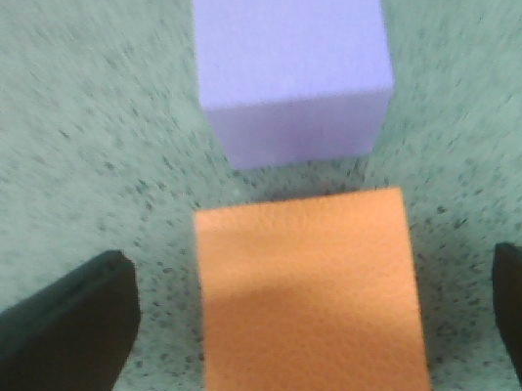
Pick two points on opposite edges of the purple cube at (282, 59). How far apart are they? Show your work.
Real span ≈ 6.1 cm
Opposite edges: (197, 64), (389, 53)
Span in pixels = √((389 − 197)² + (64 − 53)²) = 192 px
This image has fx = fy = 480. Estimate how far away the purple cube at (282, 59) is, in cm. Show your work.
Distance from the camera = focal length × real span / span in pixels = 480 × 6.1 / 192 = 15.2 cm
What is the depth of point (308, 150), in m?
0.192
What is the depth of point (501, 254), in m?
0.095
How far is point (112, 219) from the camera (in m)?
0.201
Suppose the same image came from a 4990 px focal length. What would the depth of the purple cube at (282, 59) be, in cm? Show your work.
Distance from the camera = focal length × real span / span in pixels = 4990 × 6.1 / 192 = 158.5 cm
